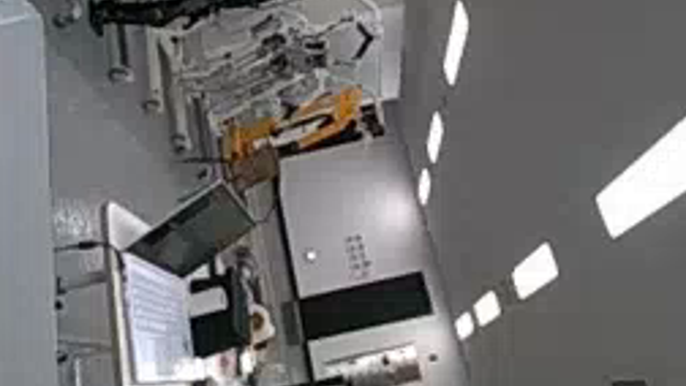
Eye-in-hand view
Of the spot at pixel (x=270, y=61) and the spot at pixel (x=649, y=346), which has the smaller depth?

The spot at pixel (x=649, y=346)

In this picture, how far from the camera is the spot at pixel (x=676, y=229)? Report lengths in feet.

9.4 ft

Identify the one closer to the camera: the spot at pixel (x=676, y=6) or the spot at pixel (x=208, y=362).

The spot at pixel (x=208, y=362)

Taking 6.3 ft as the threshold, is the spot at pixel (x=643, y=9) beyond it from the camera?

Yes

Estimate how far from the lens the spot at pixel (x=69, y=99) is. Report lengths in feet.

9.1 ft

